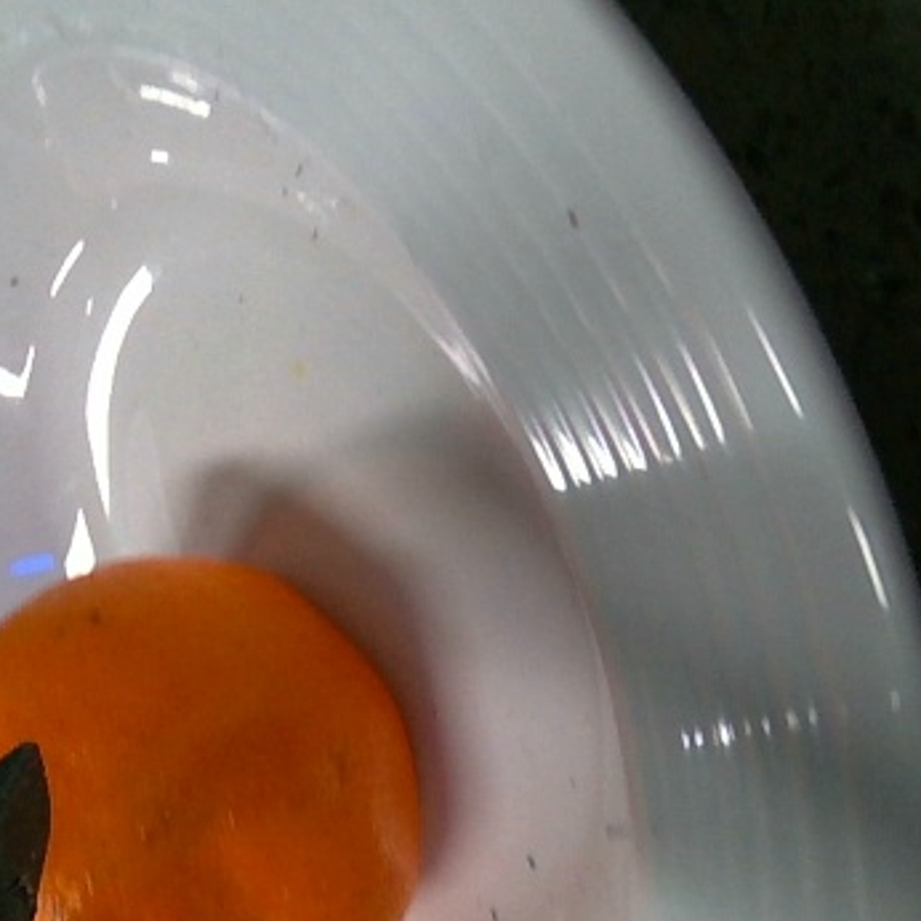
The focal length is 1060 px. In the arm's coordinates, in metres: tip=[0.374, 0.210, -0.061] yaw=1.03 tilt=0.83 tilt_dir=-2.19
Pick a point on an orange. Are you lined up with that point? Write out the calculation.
Orange: pixel (232, 847)
Going straight down, the gripper lands at: (623, 669)
Gap right in the image ~ -0.027 m
Gap up in the image ~ -0.025 m
Image right, in the arm's axes = (cos(yaw), sin(yaw)) = (cos(1.03), sin(1.03)) = (0.515, 0.857)
Image up, in the arm's axes = (-sin(yaw), cos(yaw)) = (-0.857, 0.515)
Move = gap right * image right + gap up * image up = -0.027 * (0.515, 0.857) + (-0.025) * (-0.857, 0.515) = (0.008, -0.036) m
New position = tip + move = (0.374, 0.210) + (0.008, -0.036) = (0.382, 0.174) m
Length of the move = sqrt(0.008**2 + (-0.036)**2) = 0.037 m
Lined up (within 0.02 m)? 0.037 >= 0.02, so no
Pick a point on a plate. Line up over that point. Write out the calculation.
Plate: pixel (262, 222)
Going straight down, the gripper lands at: (623, 669)
Gap right in the image ~ -0.059 m
Gap up in the image ~ 0.039 m
Image right, in the arm's axes = (cos(yaw), sin(yaw)) = (cos(1.03), sin(1.03)) = (0.515, 0.857)
Image up, in the arm's axes = (-sin(yaw), cos(yaw)) = (-0.857, 0.515)
Move = gap right * image right + gap up * image up = -0.059 * (0.515, 0.857) + 0.039 * (-0.857, 0.515) = (-0.064, -0.030) m
New position = tip + move = (0.374, 0.210) + (-0.064, -0.030) = (0.310, 0.180) m
Length of the move = sqrt((-0.064)**2 + (-0.030)**2) = 0.071 m
Lined up before the move (within 0.02 m)? 0.071 >= 0.02, so no
